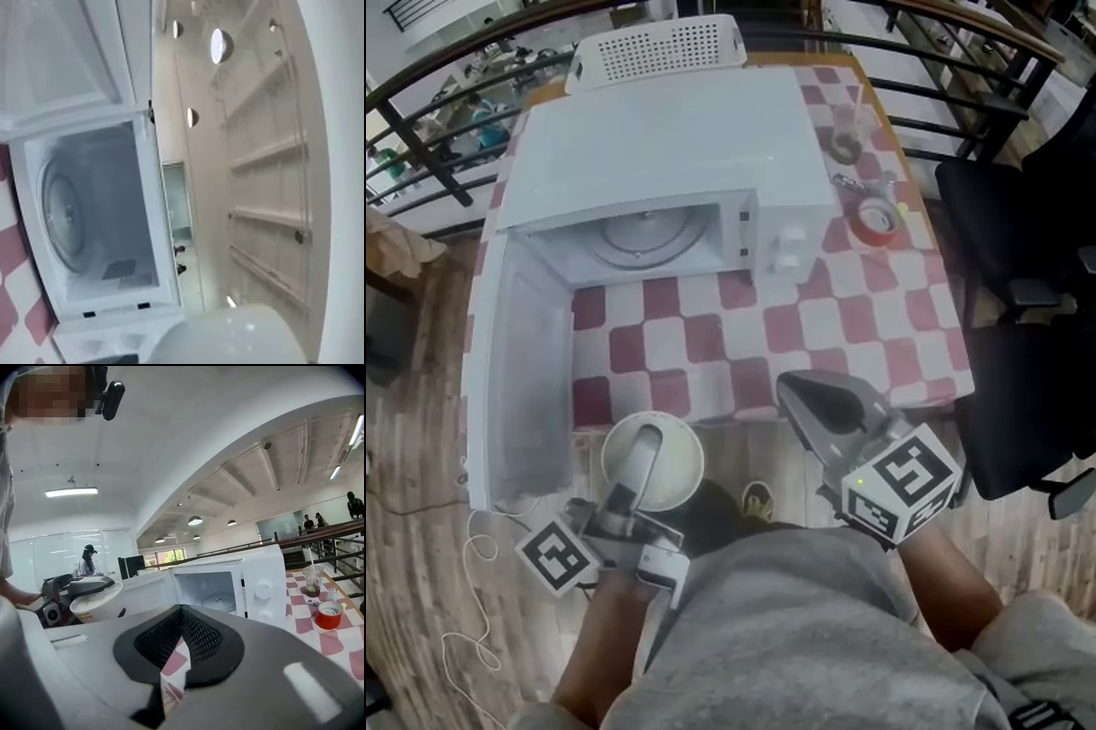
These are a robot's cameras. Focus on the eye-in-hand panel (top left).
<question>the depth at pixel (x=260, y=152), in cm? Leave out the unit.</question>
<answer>424.9</answer>
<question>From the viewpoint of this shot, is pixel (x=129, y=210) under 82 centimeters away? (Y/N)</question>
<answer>Y</answer>
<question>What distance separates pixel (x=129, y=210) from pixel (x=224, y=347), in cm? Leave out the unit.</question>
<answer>53.9</answer>
